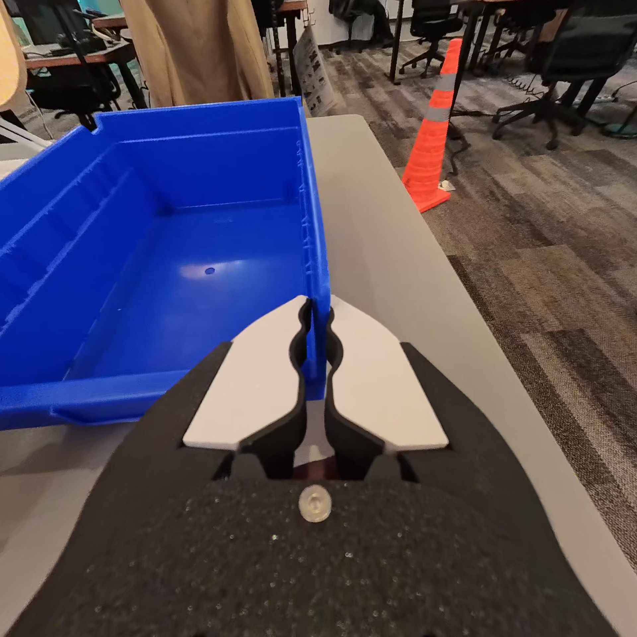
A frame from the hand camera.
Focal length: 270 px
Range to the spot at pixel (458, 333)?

21.0 cm.

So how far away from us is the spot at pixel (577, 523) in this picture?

13.6 cm.

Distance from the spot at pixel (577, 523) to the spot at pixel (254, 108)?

40.3 cm.

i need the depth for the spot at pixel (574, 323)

106.5 cm.

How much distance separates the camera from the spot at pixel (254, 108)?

27.7 cm.

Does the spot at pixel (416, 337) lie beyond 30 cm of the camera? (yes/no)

No.

